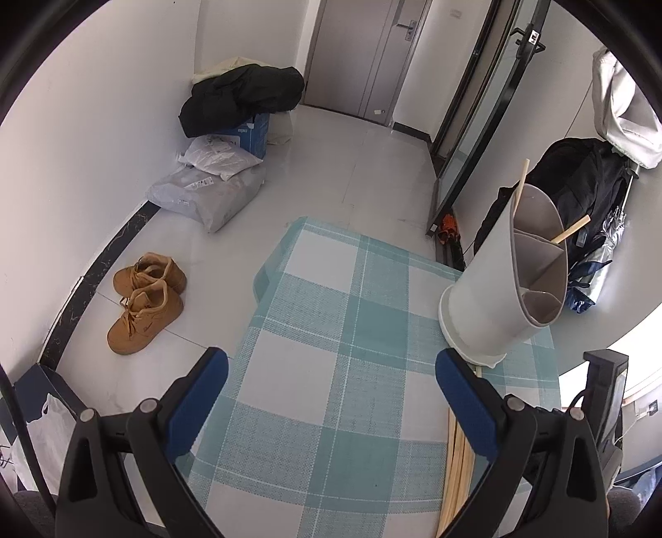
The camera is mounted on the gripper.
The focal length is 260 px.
If I drew a straight line from the grey plastic parcels at (207,195) to the blue box at (255,133), how long would it be in centimeters?
Answer: 39.4 cm
10 cm — is point (545,276) closer than that to the camera? (yes/no)
Answer: No
How far off is the blue box at (255,133) from whoever took this picture in centimeters?
Answer: 92.8 cm
How far does point (149,335) lie from the point of view of this shot in centimeters?
Answer: 54.4 cm
Based on this photo, what's the distance between point (370,129) and point (272,133) in centimeters?
Answer: 95.9 cm
